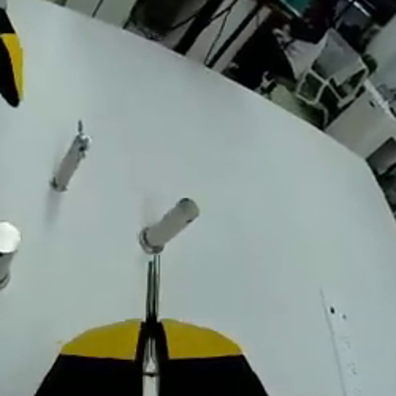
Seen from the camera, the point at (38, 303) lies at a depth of 21.7 cm.
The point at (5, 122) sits 27.9 cm from the camera.
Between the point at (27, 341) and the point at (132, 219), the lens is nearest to the point at (27, 341).
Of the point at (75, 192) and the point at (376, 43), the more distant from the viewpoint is the point at (376, 43).
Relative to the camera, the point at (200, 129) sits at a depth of 48.3 cm.
